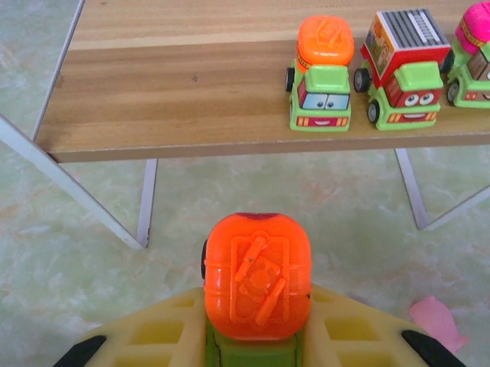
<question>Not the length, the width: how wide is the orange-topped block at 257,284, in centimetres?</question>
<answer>about 2.2 centimetres</answer>
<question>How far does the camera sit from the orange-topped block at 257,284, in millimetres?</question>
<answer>about 62 millimetres</answer>
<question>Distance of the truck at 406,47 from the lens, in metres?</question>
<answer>about 0.131 metres</answer>
